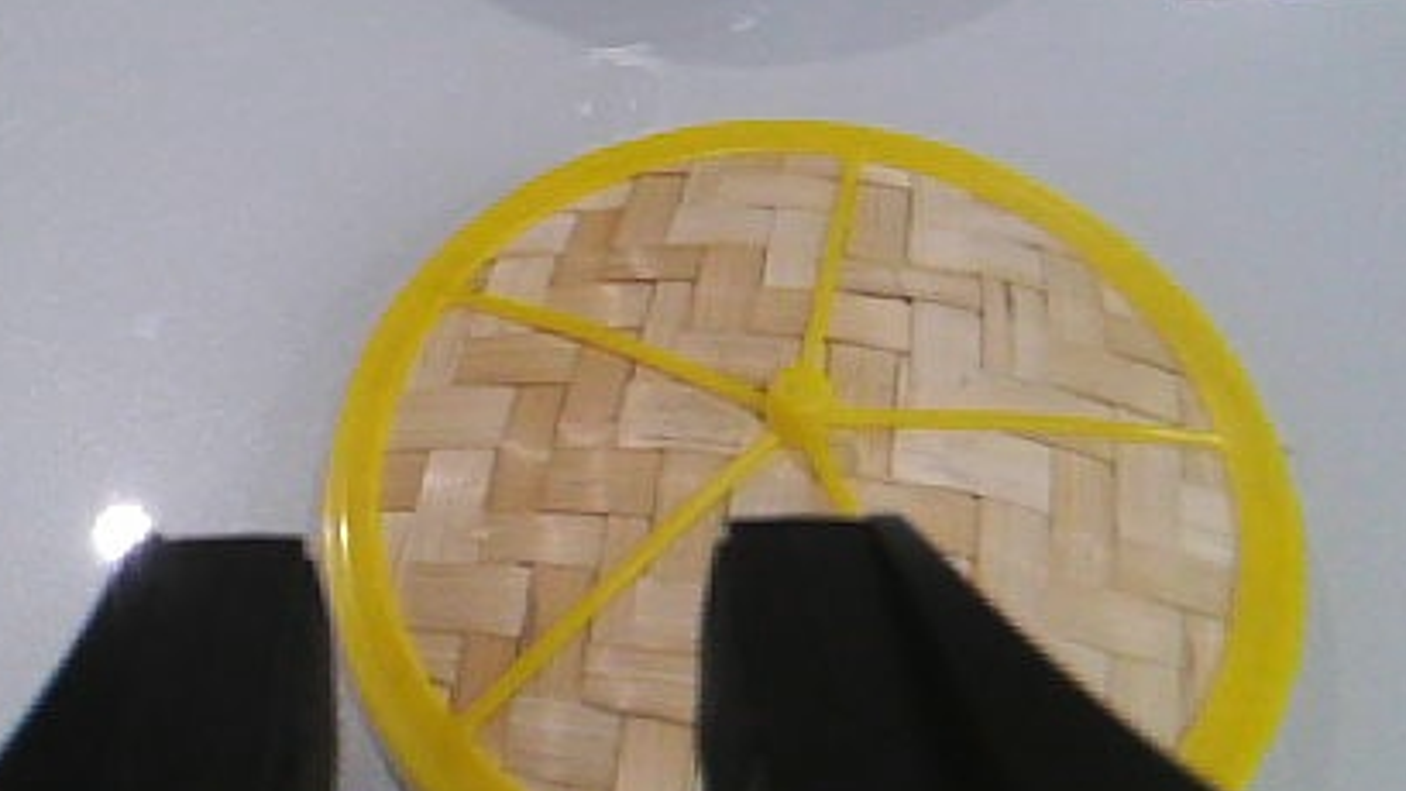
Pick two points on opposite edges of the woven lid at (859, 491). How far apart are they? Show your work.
True span ≈ 21.8 cm
Endpoints: (363, 687), (1224, 348)
Apparent span = √((1224 - 363)² + (687 - 348)²) = 925 px
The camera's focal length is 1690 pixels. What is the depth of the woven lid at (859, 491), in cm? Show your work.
Depth = focal length × true span / apparent span = 1690 × 21.8 / 925 = 39.8 cm
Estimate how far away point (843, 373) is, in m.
0.386
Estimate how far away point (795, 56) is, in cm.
50.8
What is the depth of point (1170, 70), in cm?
49.4
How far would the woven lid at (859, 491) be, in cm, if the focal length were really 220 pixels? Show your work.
Depth = focal length × true span / apparent span = 220 × 21.8 / 925 = 5.2 cm
